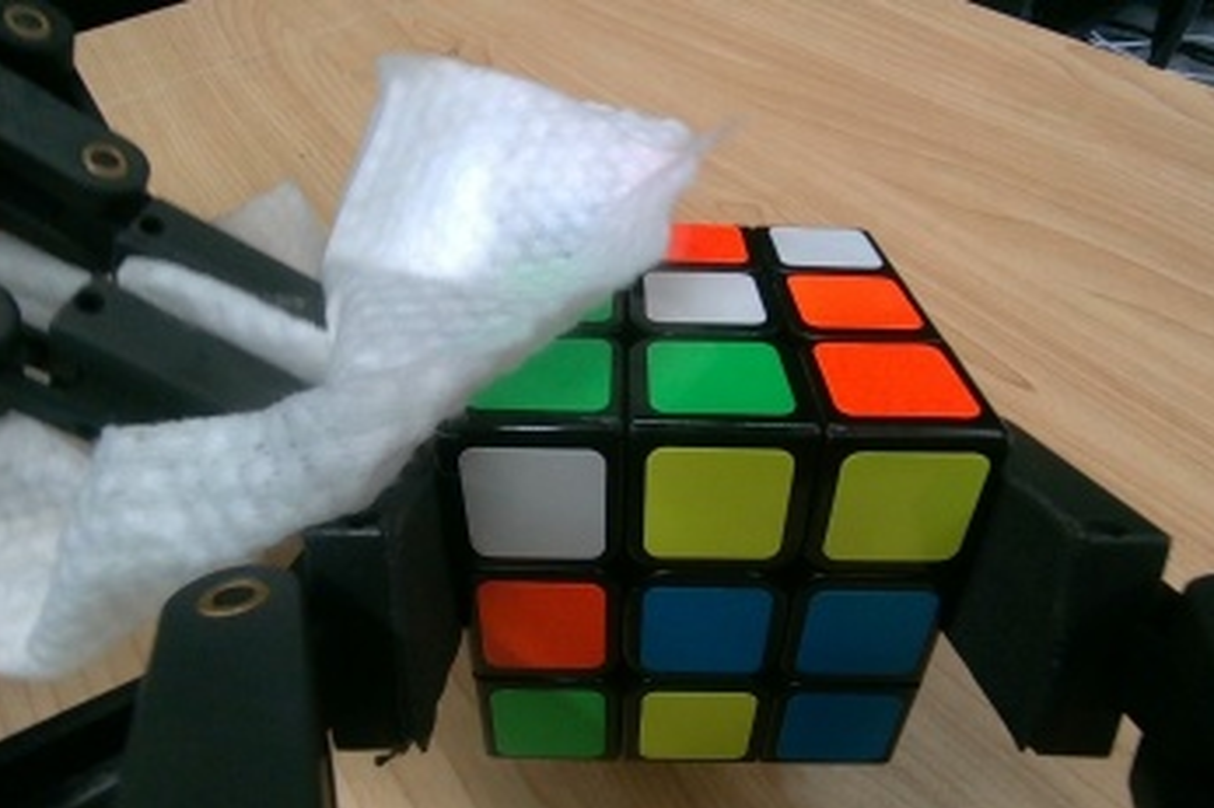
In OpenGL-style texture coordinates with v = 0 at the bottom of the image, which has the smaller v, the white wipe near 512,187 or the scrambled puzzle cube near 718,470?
The scrambled puzzle cube.
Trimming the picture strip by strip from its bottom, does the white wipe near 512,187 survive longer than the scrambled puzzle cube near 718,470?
Yes.
